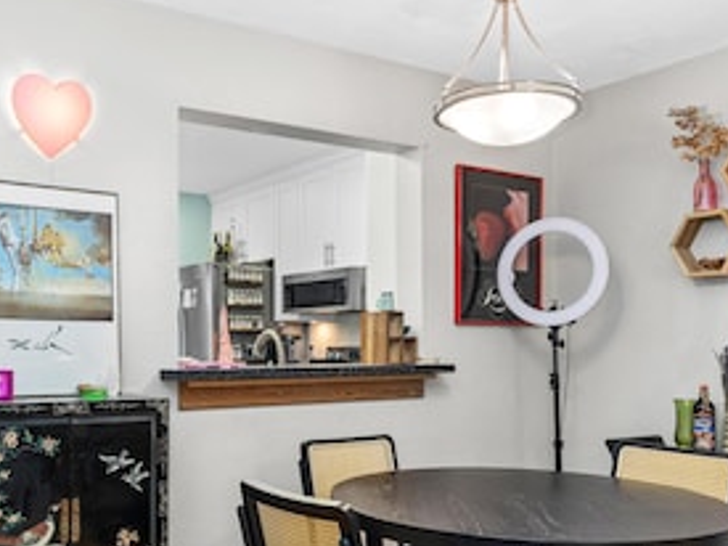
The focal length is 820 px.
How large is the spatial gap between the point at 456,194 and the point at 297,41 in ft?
3.49

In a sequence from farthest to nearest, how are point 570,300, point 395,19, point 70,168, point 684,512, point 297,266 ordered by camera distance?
point 297,266 → point 570,300 → point 395,19 → point 70,168 → point 684,512

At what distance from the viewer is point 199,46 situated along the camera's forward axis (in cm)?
324

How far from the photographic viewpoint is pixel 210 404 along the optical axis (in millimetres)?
3106

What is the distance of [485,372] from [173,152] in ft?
6.29

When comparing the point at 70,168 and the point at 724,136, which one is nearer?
the point at 70,168

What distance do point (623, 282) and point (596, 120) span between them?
2.69 feet

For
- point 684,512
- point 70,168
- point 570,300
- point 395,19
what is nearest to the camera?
point 684,512

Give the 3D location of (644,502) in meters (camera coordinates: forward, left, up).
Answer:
(2.38, -0.78, -0.65)

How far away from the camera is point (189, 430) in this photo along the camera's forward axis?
304 centimetres

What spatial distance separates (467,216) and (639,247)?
830 mm

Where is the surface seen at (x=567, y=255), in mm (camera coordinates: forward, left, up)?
(4452, -1023, 67)

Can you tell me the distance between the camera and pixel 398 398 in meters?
3.75

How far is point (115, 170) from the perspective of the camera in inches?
116

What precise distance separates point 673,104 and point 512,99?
6.02ft

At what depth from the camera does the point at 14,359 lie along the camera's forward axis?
2591 millimetres

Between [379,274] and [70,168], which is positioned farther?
[379,274]

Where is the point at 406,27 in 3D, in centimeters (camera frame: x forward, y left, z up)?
(349, -15, 97)

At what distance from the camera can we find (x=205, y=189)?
6614 millimetres

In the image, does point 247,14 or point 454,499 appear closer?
point 454,499

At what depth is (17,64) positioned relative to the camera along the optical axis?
2761mm

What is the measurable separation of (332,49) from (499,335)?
1.60 metres

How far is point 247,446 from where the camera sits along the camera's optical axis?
3.20 metres
